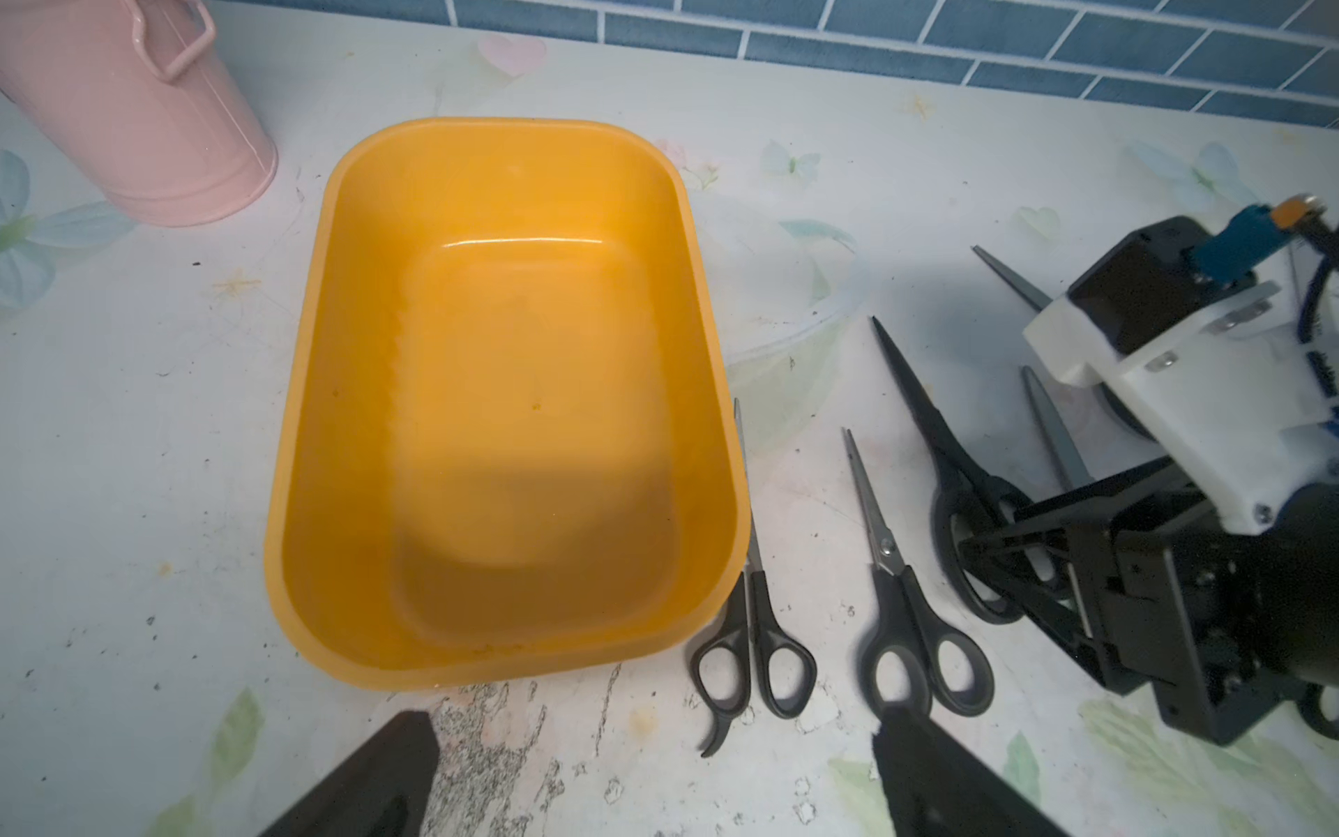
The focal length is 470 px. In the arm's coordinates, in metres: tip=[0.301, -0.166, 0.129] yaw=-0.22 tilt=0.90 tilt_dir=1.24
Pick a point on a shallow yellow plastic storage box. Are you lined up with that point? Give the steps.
Shallow yellow plastic storage box: at (346, 364)
Going straight down, the gripper lands at: (617, 684)
Error right in the image ~ -0.120 m
Error up in the image ~ 0.114 m
Image right, in the arm's axes = (cos(yaw), sin(yaw)) = (cos(-0.22), sin(-0.22)) = (0.976, -0.218)
Image up, in the arm's axes = (-sin(yaw), cos(yaw)) = (0.218, 0.976)
Move = error right * image right + error up * image up = -0.120 * (0.976, -0.218) + 0.114 * (0.218, 0.976) = (-0.092, 0.137) m
Goal = tip + move = (0.301, -0.166) + (-0.092, 0.137) = (0.209, -0.029) m
Length of the move = sqrt((-0.092)**2 + 0.137**2) = 0.165 m
Lined up (within 0.02 m)? 0.165 >= 0.02, so no
